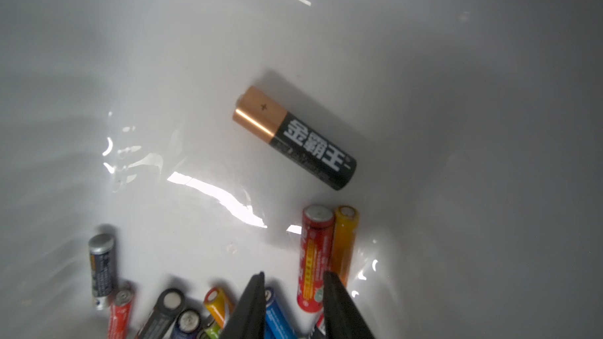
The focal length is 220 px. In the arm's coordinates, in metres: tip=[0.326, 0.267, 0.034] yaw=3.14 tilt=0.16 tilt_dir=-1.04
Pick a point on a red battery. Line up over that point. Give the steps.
Red battery: at (317, 224)
Going straight down, the gripper lands at: (291, 247)
Offset right in the picture ≈ 0.012 m
Offset up in the picture ≈ 0.021 m
Picture right, in the arm's axes = (cos(yaw), sin(yaw)) = (cos(3.14), sin(3.14)) = (-1.000, 0.002)
Picture up, in the arm's axes = (-sin(yaw), cos(yaw)) = (-0.002, -1.000)
Move = offset right * picture right + offset up * picture up = 0.012 * (-1.000, 0.002) + 0.021 * (-0.002, -1.000) = (-0.012, -0.021) m
New position = tip + move = (0.326, 0.267) + (-0.012, -0.021) = (0.314, 0.246) m
Distance to move = sqrt((-0.012)^2 + (-0.021)^2) = 0.024 m
Lined up already (within 0.02 m)? 0.024 >= 0.02, so no
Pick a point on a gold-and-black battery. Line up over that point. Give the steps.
Gold-and-black battery: at (273, 124)
Going straight down, the gripper lands at: (291, 247)
Offset right in the picture ≈ -0.006 m
Offset up in the picture ≈ 0.062 m
Picture right, in the arm's axes = (cos(yaw), sin(yaw)) = (cos(3.14), sin(3.14)) = (-1.000, 0.002)
Picture up, in the arm's axes = (-sin(yaw), cos(yaw)) = (-0.002, -1.000)
Move = offset right * picture right + offset up * picture up = -0.006 * (-1.000, 0.002) + 0.062 * (-0.002, -1.000) = (0.006, -0.062) m
New position = tip + move = (0.326, 0.267) + (0.006, -0.062) = (0.332, 0.205) m
Distance to move = sqrt(0.006^2 + (-0.062)^2) = 0.062 m
Lined up already (within 0.02 m)? 0.062 >= 0.02, so no
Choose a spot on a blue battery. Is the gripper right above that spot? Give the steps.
Blue battery: at (280, 326)
Going straight down, the gripper lands at: (291, 247)
Offset right in the picture ≈ -0.006 m
Offset up in the picture ≈ -0.045 m
Picture right, in the arm's axes = (cos(yaw), sin(yaw)) = (cos(3.14), sin(3.14)) = (-1.000, 0.002)
Picture up, in the arm's axes = (-sin(yaw), cos(yaw)) = (-0.002, -1.000)
Move = offset right * picture right + offset up * picture up = -0.006 * (-1.000, 0.002) + (-0.045) * (-0.002, -1.000) = (0.006, 0.045) m
New position = tip + move = (0.326, 0.267) + (0.006, 0.045) = (0.332, 0.312) m
Distance to move = sqrt(0.006^2 + 0.045^2) = 0.045 m
Lined up (within 0.02 m)? 0.045 >= 0.02, so no
